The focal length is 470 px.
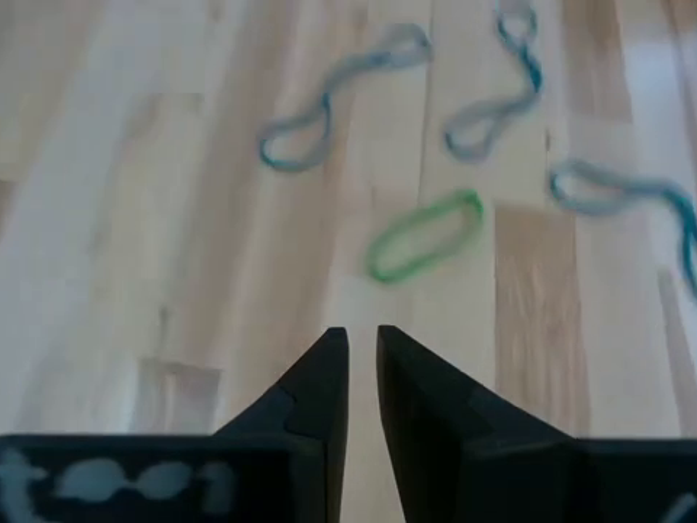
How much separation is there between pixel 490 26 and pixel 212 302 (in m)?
0.266

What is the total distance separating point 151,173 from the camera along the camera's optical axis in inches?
10.23

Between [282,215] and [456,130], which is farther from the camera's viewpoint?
[456,130]

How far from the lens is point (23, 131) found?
26.2 cm

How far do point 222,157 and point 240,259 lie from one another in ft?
0.214

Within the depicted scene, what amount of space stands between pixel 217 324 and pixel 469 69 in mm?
229

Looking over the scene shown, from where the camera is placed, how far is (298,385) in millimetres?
74

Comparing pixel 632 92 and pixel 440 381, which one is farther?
pixel 632 92

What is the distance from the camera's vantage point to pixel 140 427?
207 millimetres

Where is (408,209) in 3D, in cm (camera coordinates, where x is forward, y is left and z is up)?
(26.6, -3.3, 2.9)

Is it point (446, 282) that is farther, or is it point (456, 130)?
point (456, 130)

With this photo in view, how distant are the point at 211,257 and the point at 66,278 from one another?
0.074 meters

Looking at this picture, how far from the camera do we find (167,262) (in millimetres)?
240

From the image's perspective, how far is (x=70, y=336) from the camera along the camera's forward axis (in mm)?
220

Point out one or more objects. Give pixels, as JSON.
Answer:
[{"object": "green band", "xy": [426, 236]}]

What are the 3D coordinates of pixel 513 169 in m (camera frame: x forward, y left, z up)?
(0.284, -0.097, 0.055)

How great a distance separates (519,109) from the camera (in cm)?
30.3

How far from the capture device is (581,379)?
0.237 metres
